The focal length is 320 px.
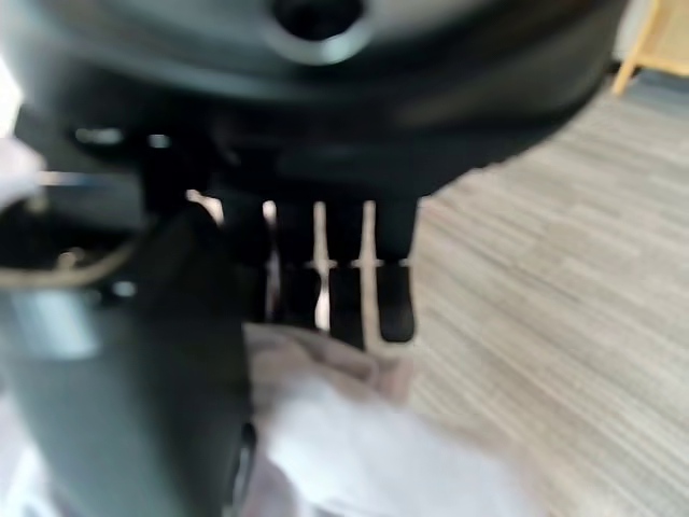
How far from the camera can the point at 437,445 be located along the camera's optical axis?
10.1 cm

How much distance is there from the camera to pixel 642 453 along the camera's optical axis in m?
0.513

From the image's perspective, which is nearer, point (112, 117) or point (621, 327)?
point (112, 117)

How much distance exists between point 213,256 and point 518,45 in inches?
2.52

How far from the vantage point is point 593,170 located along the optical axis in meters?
0.872

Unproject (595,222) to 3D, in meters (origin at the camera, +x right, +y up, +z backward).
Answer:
(0.608, 0.114, -0.784)

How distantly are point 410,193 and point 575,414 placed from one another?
0.684 metres

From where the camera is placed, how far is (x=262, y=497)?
8.9 centimetres

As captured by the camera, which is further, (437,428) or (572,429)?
(572,429)

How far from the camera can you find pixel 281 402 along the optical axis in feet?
0.295

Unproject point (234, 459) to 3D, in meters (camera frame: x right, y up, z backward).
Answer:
(-0.027, -0.046, -0.079)

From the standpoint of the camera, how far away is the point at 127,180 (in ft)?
0.177

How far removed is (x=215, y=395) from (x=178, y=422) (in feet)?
0.033

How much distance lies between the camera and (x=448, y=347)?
2.314 ft

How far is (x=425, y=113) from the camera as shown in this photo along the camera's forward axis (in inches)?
2.07

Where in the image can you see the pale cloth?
[355, 441]

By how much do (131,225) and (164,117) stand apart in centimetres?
1.9

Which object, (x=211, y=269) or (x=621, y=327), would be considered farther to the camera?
(x=621, y=327)
